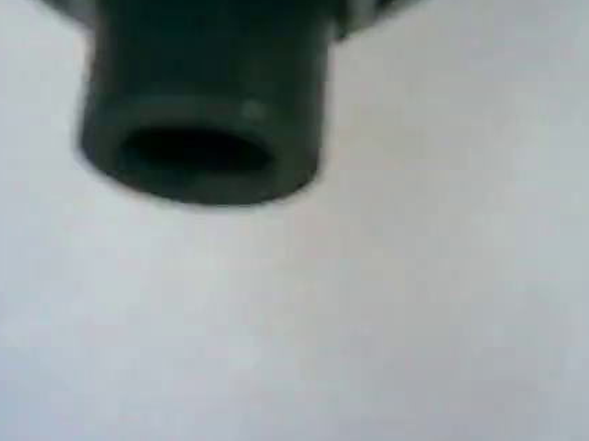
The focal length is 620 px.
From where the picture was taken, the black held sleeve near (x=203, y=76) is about 6.2 centimetres away.
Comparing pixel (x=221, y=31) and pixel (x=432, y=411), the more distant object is pixel (x=432, y=411).
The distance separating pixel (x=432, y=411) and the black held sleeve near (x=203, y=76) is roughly 17.2 centimetres.
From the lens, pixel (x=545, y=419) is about 19.8 centimetres away.
